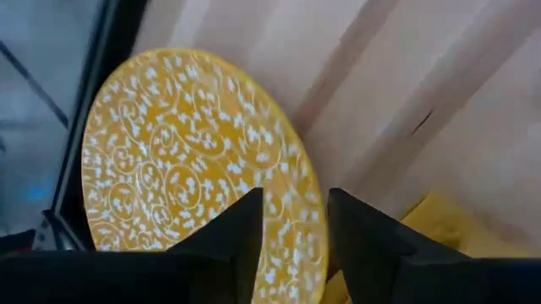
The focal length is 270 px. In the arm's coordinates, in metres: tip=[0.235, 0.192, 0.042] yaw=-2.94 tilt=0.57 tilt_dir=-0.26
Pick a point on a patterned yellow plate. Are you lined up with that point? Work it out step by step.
Patterned yellow plate: pixel (187, 169)
Where the gripper would land: (320, 189)
Gap right in the image ≈ -0.102 m
Gap up in the image ≈ 0.000 m
Image right, in the arm's axes = (cos(yaw), sin(yaw)) = (cos(-2.94), sin(-2.94)) = (-0.980, -0.200)
Image up, in the arm's axes = (-sin(yaw), cos(yaw)) = (0.200, -0.980)
Move = gap right × image right + gap up × image up = -0.102 × (-0.980, -0.200) + 0.000 × (0.200, -0.980) = (0.100, 0.020) m
Goal = tip + move = (0.235, 0.192) + (0.100, 0.020) = (0.335, 0.212) m
Length of the move = √(0.100² + 0.020²) = 0.102 m
Lined up (within 0.02 m)? 0.102 ≥ 0.02, so no
